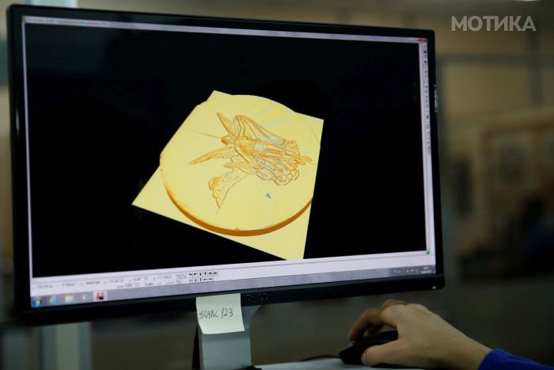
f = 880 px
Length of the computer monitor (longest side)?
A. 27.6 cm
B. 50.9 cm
B.

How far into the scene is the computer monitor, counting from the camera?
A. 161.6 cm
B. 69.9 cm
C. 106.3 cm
C.

